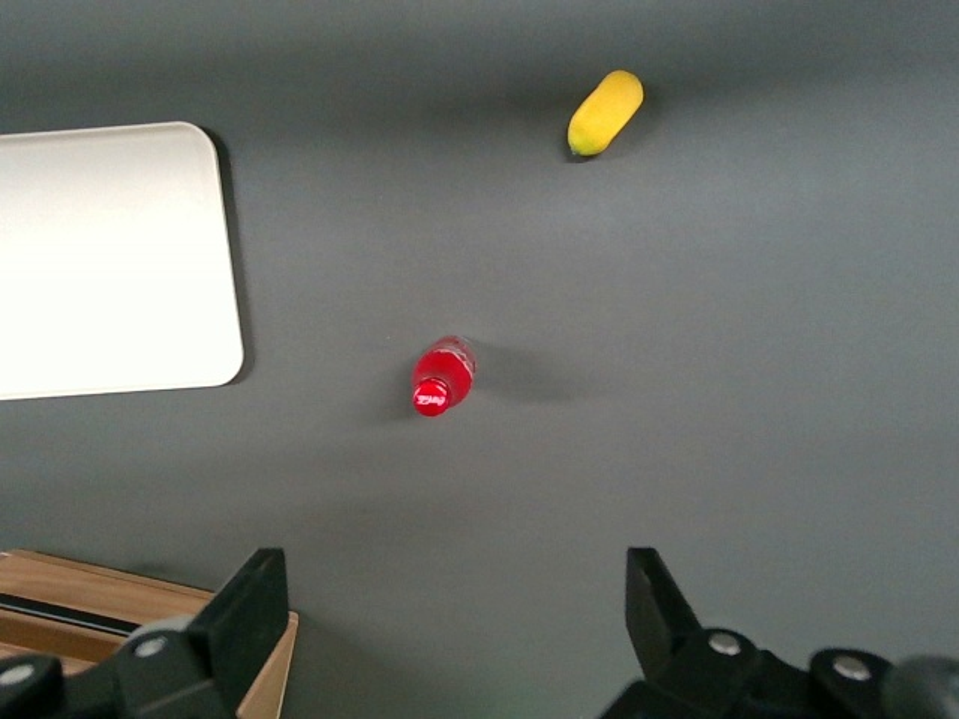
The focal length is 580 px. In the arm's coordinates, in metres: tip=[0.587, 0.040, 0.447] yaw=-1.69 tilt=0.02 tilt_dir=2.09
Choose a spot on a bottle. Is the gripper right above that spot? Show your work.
Bottle: pixel (444, 370)
Where the gripper would land: (485, 350)
Gap right in the picture ≈ -0.029 m
Gap up in the picture ≈ 0.003 m
Picture right, in the arm's axes = (cos(yaw), sin(yaw)) = (cos(-1.69), sin(-1.69)) = (-0.119, -0.993)
Picture up, in the arm's axes = (-sin(yaw), cos(yaw)) = (0.993, -0.119)
Move = gap right * picture right + gap up * picture up = -0.029 * (-0.119, -0.993) + 0.003 * (0.993, -0.119) = (0.006, 0.028) m
Target = tip + move = (0.587, 0.040) + (0.006, 0.028) = (0.593, 0.068) m
Distance to move = sqrt(0.006^2 + 0.028^2) = 0.029 m
Lined up (within 0.02 m)? 0.029 >= 0.02, so no
